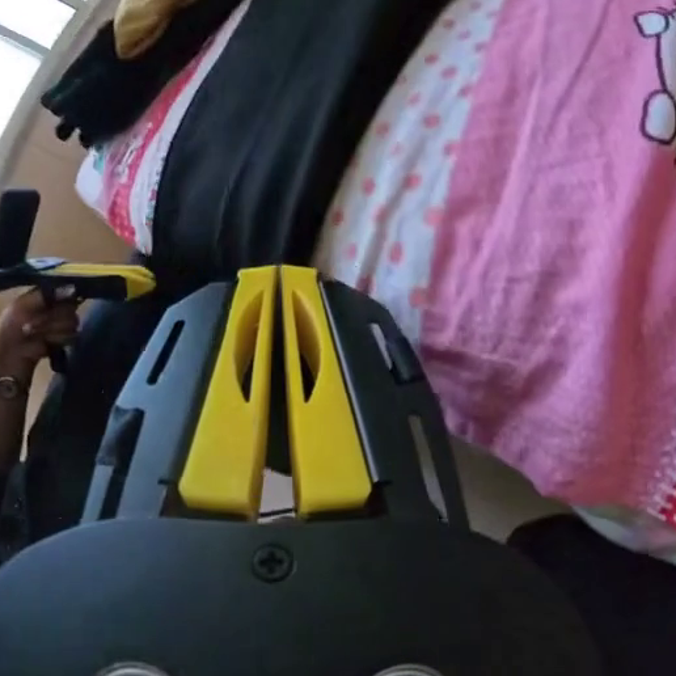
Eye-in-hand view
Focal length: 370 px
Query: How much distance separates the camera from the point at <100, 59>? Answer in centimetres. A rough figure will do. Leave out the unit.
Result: 42
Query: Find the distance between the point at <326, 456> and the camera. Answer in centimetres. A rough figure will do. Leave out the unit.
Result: 7
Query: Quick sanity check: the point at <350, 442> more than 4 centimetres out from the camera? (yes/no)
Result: yes
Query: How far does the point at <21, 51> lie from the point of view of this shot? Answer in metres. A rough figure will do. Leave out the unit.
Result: 0.84
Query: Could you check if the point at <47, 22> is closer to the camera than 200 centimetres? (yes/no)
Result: yes
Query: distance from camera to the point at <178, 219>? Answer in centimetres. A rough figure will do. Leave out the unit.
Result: 27
